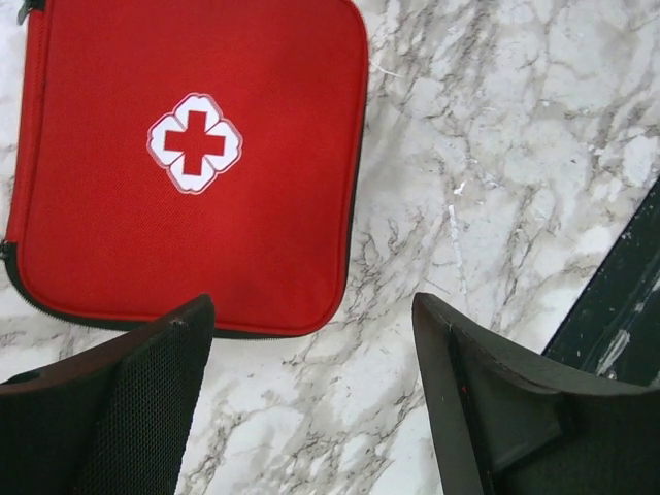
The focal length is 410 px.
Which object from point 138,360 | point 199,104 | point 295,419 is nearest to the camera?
point 138,360

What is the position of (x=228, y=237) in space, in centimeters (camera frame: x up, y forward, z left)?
(1.0, 27.3, 7.1)

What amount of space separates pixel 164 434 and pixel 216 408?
0.983 feet

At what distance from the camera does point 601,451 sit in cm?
5.3

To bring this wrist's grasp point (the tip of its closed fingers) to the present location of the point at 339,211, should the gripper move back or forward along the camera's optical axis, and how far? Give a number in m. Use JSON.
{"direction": "forward", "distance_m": 0.136}

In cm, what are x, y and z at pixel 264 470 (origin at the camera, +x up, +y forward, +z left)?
(-20.9, 38.5, 6.6)

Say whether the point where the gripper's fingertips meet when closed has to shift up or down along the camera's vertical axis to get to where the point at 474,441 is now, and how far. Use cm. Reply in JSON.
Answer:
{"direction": "down", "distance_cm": 2.3}

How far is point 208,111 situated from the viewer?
26.6 cm

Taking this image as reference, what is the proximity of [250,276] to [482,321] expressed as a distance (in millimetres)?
254

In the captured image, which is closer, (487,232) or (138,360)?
(138,360)

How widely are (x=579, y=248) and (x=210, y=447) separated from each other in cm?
42.2

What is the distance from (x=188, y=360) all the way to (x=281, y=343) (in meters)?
0.270

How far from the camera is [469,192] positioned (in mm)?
406

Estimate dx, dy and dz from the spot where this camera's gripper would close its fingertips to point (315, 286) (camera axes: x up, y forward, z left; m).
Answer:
(-0.005, 0.139, 0.006)

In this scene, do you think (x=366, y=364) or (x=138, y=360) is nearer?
(x=138, y=360)

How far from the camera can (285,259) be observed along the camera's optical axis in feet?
0.923

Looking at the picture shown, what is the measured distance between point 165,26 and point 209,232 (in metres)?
0.140

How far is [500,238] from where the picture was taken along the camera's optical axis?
41.2cm

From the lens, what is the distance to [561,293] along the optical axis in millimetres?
424

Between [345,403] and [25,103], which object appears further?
[345,403]

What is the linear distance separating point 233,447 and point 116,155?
27.8 centimetres

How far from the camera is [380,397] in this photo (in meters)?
0.399

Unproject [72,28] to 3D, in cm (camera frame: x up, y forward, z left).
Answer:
(14.8, 26.4, 17.2)

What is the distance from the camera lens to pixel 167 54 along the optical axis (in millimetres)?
266

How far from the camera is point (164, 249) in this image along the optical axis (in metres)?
0.269

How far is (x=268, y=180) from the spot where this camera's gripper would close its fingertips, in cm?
14.6

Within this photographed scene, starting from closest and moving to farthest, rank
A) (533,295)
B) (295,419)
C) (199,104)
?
1. (199,104)
2. (295,419)
3. (533,295)
